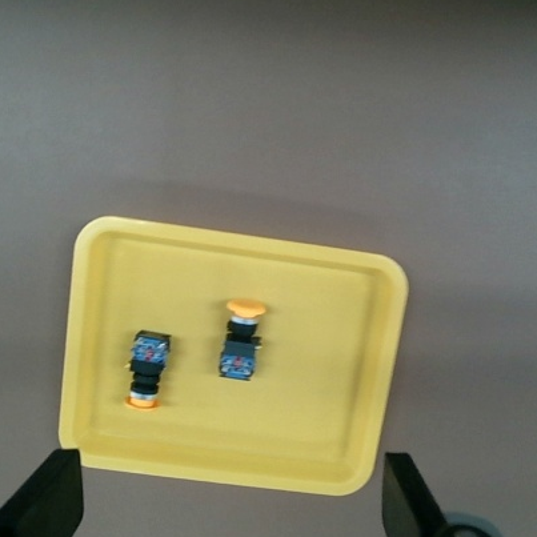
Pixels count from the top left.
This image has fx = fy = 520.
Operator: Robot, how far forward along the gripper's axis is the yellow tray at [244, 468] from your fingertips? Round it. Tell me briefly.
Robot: The yellow tray at [244, 468]: 37 cm.
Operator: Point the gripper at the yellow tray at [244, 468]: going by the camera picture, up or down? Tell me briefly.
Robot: Down in the wrist-cam view.
